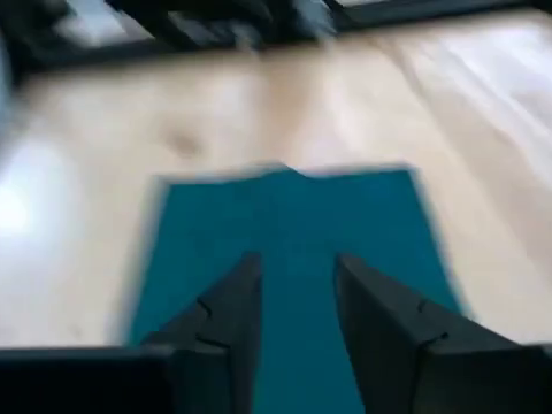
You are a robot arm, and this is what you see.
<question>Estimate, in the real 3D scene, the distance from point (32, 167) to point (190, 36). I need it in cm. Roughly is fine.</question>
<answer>The real-world distance between point (32, 167) and point (190, 36) is approximately 26 centimetres.</answer>
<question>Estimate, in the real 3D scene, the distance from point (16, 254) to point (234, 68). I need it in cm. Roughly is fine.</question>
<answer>The real-world distance between point (16, 254) and point (234, 68) is approximately 31 centimetres.</answer>
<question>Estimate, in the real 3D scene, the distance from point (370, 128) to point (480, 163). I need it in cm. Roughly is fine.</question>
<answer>The real-world distance between point (370, 128) and point (480, 163) is approximately 10 centimetres.</answer>
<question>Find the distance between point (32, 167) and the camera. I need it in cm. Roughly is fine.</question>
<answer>In this image, the depth of point (32, 167) is roughly 36 centimetres.</answer>
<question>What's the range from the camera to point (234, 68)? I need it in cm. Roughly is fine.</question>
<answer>The picture puts point (234, 68) at a depth of 46 centimetres.</answer>
